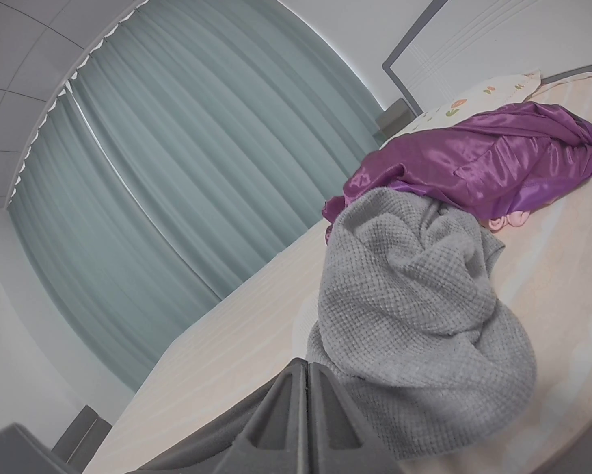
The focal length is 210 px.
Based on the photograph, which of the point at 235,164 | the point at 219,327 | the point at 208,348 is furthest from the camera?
the point at 235,164

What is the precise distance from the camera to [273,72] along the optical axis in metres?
1.23

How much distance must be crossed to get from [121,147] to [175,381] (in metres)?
1.60

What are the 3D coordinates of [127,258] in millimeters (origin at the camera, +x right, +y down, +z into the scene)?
(-1299, 135, 1359)

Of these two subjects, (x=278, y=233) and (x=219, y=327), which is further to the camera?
(x=278, y=233)

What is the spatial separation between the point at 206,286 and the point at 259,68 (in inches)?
60.85

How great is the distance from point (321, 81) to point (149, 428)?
1847mm

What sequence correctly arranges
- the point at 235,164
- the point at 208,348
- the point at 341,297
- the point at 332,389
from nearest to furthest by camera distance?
the point at 332,389, the point at 341,297, the point at 208,348, the point at 235,164

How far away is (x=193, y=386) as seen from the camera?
1.174ft

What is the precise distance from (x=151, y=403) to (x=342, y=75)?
1970mm

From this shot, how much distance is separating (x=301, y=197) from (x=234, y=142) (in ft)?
1.83

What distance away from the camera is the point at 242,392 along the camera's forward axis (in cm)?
23.9

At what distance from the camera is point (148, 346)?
1482 mm

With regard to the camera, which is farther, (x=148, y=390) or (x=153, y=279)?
(x=153, y=279)

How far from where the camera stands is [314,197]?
1362 mm

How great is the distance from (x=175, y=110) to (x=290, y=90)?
0.78m

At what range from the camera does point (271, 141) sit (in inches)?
50.88

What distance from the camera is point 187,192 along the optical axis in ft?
4.28

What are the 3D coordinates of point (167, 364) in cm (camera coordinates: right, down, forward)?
(-55.8, 53.0, 71.8)

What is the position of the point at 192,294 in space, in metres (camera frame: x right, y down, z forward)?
(-0.764, 0.411, 1.412)

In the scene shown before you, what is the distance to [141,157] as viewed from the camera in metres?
1.24

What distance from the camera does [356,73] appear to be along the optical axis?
1.22 m
